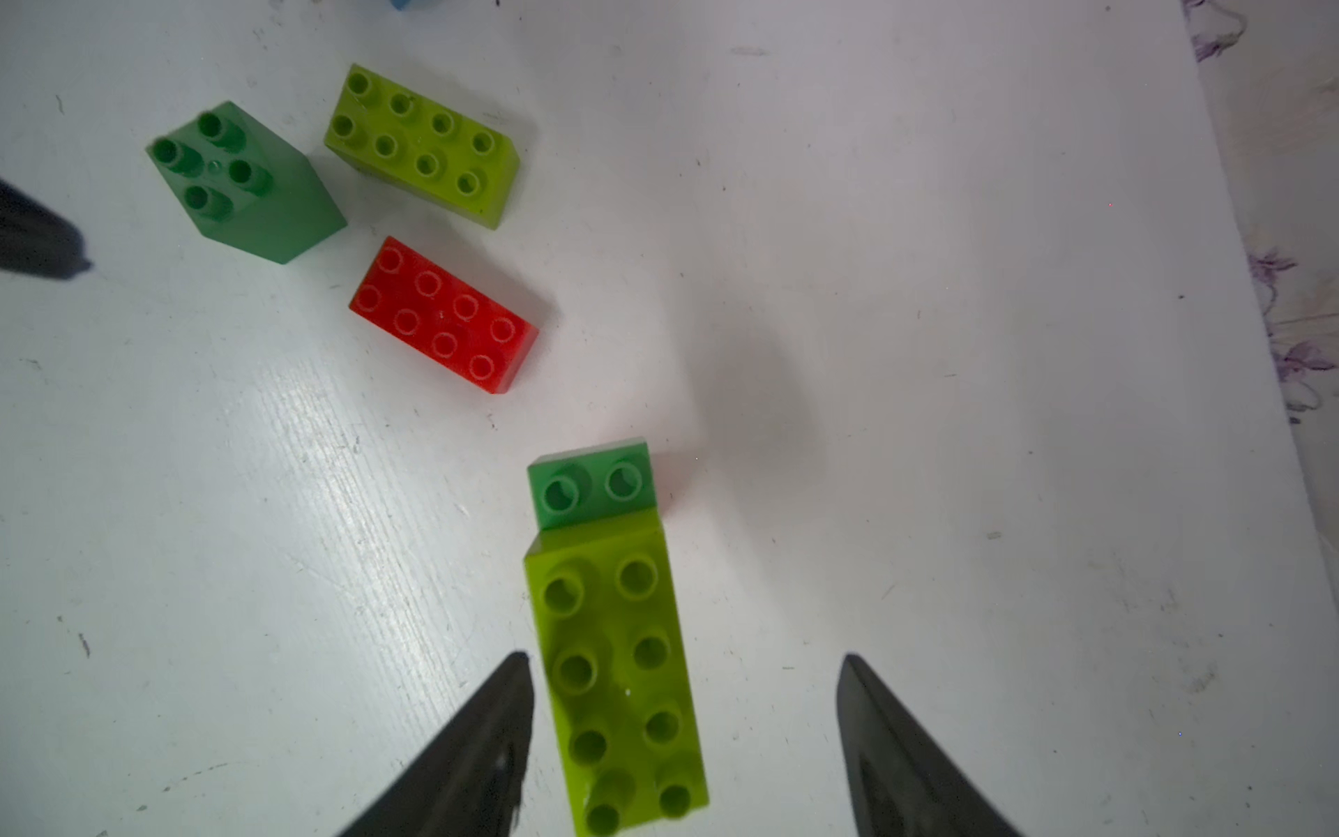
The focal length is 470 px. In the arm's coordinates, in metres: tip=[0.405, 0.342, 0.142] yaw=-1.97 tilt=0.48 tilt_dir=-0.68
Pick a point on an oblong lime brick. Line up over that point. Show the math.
Oblong lime brick: at (616, 672)
Going straight down, the gripper lands at: (671, 656)
Error right in the image ≈ -0.012 m
Error up in the image ≈ -0.003 m
Image right, in the arm's axes = (cos(yaw), sin(yaw)) = (cos(-1.97), sin(-1.97)) = (-0.389, -0.921)
Image up, in the arm's axes = (-sin(yaw), cos(yaw)) = (0.921, -0.389)
Move = error right × image right + error up × image up = -0.012 × (-0.389, -0.921) + (-0.003) × (0.921, -0.389) = (0.002, 0.012) m
Target = tip + move = (0.405, 0.342) + (0.002, 0.012) = (0.407, 0.354) m
Distance to move = √(0.002² + 0.012²) = 0.012 m
Lined up before the move (within 0.02 m)? 0.012 < 0.02, so yes
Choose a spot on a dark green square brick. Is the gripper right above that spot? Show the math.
Dark green square brick: at (241, 182)
Going straight down, the gripper lands at: (671, 656)
Error right in the image ≈ -0.141 m
Error up in the image ≈ 0.124 m
Image right, in the arm's axes = (cos(yaw), sin(yaw)) = (cos(-1.97), sin(-1.97)) = (-0.389, -0.921)
Image up, in the arm's axes = (-sin(yaw), cos(yaw)) = (0.921, -0.389)
Move = error right × image right + error up × image up = -0.141 × (-0.389, -0.921) + 0.124 × (0.921, -0.389) = (0.169, 0.082) m
Target = tip + move = (0.405, 0.342) + (0.169, 0.082) = (0.574, 0.424) m
Distance to move = √(0.169² + 0.082²) = 0.188 m
Lined up (within 0.02 m)? 0.188 ≥ 0.02, so no
